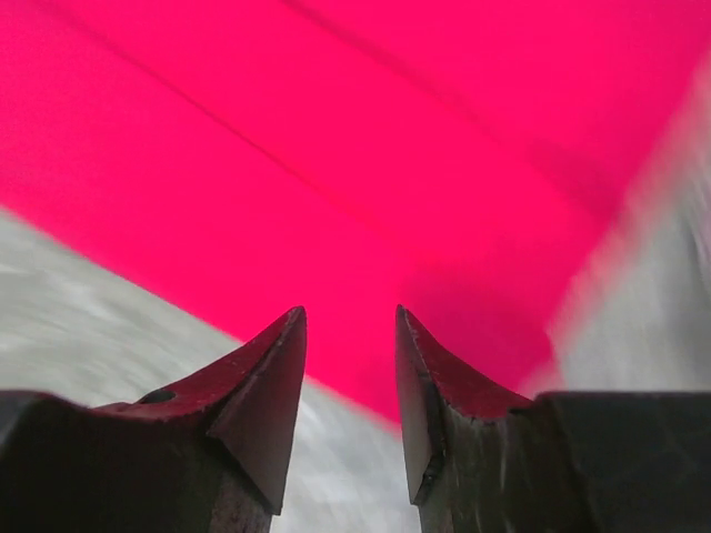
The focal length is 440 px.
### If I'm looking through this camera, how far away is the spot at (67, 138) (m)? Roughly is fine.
0.21 meters

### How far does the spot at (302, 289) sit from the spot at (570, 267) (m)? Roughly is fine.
0.14 meters

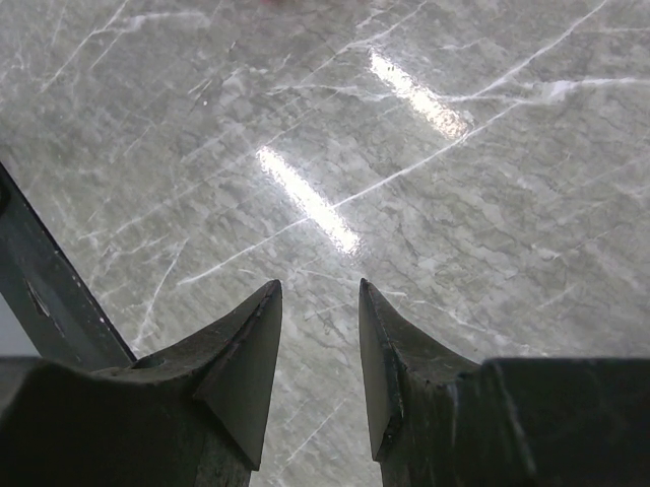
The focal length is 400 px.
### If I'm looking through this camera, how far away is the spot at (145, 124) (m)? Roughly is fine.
0.39 meters

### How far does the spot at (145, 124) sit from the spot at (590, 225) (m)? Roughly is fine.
0.39 meters

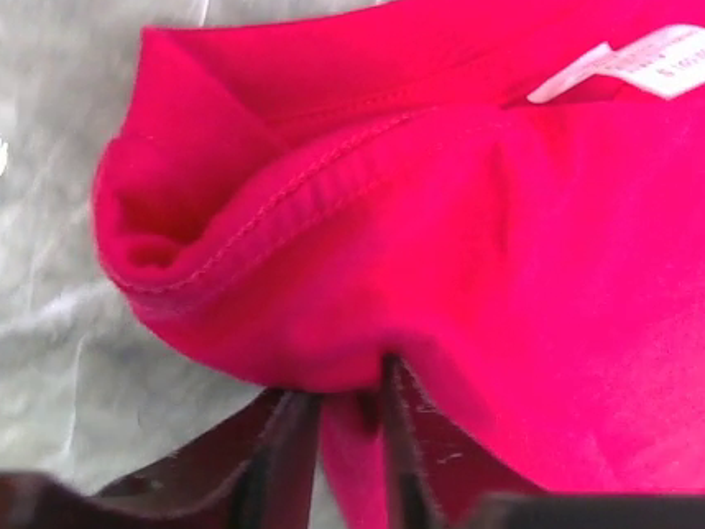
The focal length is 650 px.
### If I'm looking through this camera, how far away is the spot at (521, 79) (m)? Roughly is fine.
0.14 meters

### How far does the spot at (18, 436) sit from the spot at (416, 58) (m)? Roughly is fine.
0.11 meters

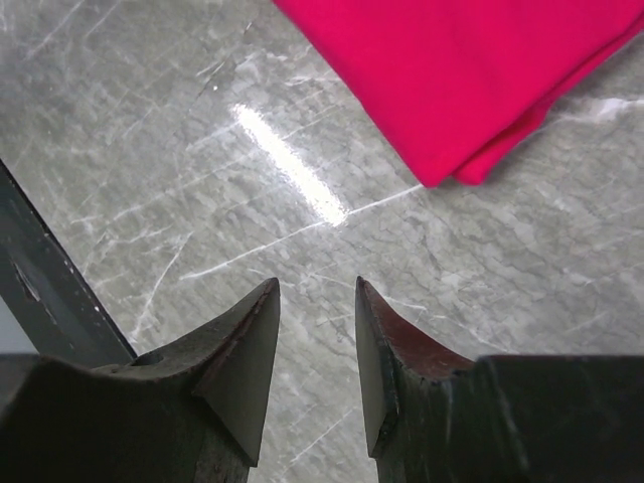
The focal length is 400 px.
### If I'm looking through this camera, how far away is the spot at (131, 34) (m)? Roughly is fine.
0.36 meters

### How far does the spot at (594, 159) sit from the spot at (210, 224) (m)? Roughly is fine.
0.29 meters

